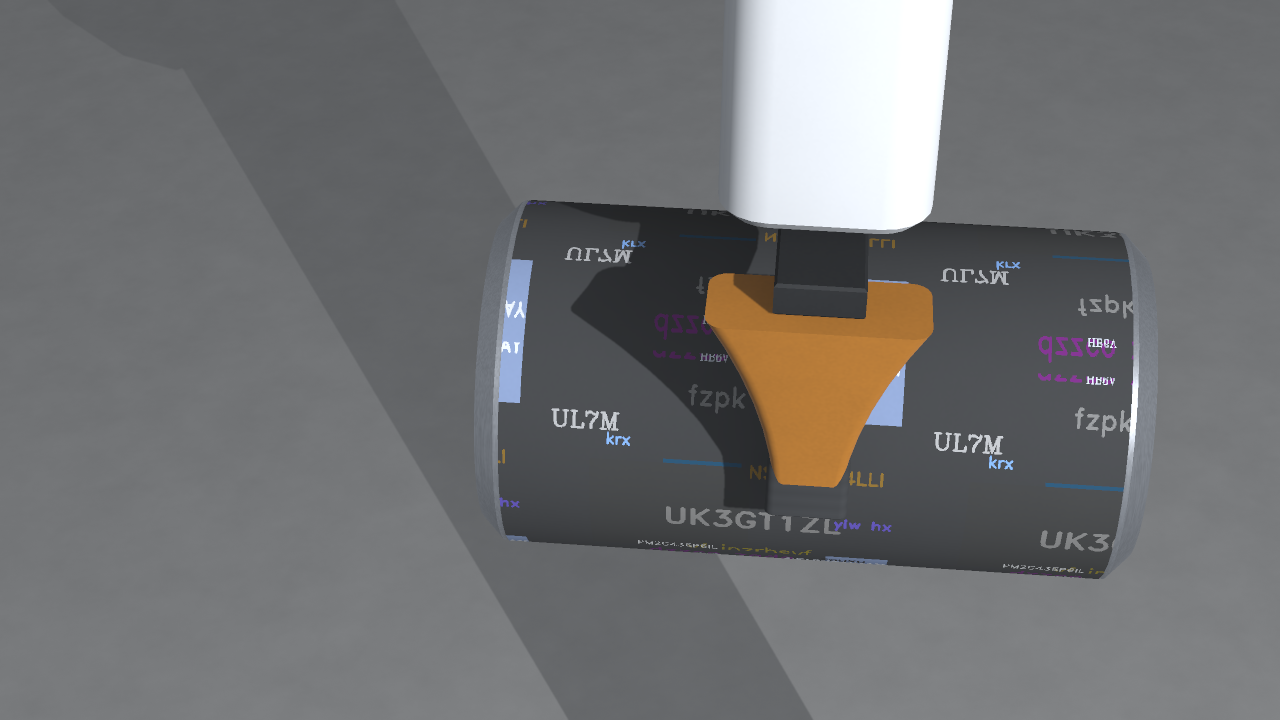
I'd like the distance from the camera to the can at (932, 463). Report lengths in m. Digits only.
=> 0.39
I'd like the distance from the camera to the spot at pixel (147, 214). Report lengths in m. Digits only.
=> 2.73
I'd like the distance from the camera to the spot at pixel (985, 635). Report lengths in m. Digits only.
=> 2.02
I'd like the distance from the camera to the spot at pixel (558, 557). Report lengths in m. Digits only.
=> 2.14
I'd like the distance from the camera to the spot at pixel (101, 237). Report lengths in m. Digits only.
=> 2.69
